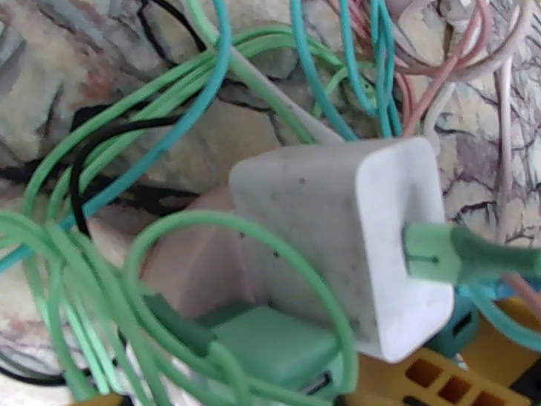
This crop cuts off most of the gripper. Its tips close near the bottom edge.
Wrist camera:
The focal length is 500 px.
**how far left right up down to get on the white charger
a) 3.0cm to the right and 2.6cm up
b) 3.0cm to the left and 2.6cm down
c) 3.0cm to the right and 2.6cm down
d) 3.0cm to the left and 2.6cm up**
a

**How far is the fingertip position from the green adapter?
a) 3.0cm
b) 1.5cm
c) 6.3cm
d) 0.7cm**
a

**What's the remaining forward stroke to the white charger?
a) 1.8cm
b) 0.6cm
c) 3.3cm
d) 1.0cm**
c

